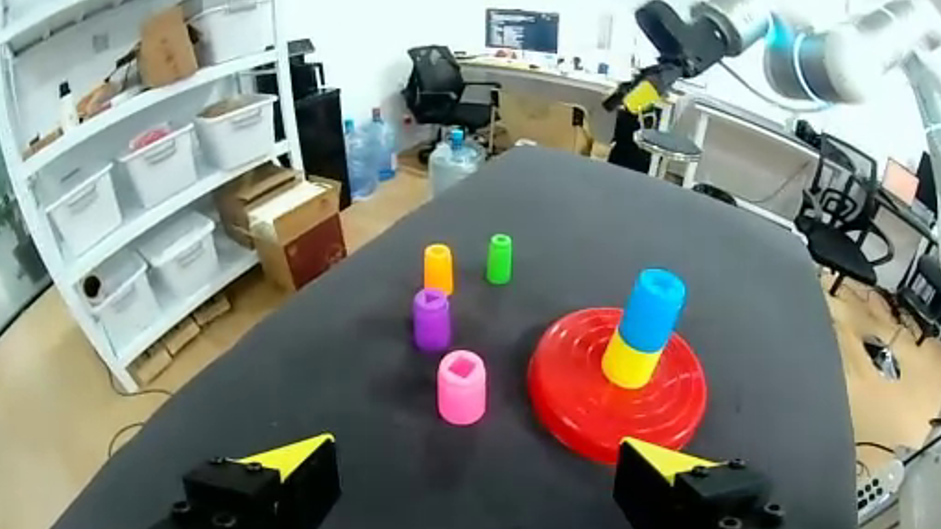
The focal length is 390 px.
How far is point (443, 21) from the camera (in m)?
2.42
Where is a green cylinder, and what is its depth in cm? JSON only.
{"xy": [502, 244], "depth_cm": 44.0}
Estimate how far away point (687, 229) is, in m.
0.62
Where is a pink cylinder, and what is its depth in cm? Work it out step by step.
Position in the image: (460, 369)
Endpoints: (438, 387), (486, 387)
Size in pixels = 486 - 438 = 48 px
Physical size ≈ 3.7 cm
Depth = focal length × physical size / size in pixels = 390 × 3.7 / 48 = 30.1 cm
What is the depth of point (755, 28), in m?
0.32
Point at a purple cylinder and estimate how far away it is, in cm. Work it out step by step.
Position in the image: (432, 305)
Endpoints: (432, 290), (432, 351)
Size in pixels = 351 - 290 = 61 px
Physical size ≈ 6.0 cm
Depth = focal length × physical size / size in pixels = 390 × 6.0 / 61 = 38.4 cm
